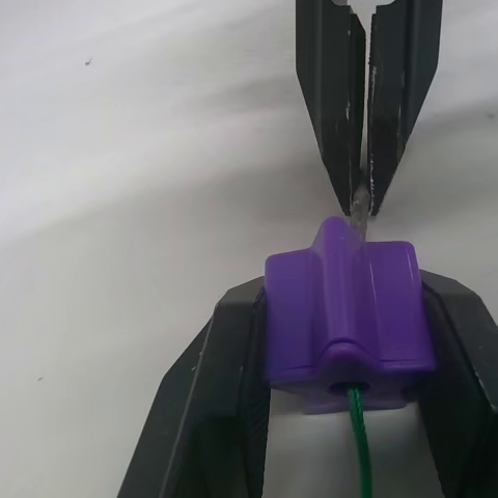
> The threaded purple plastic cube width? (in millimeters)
29 mm
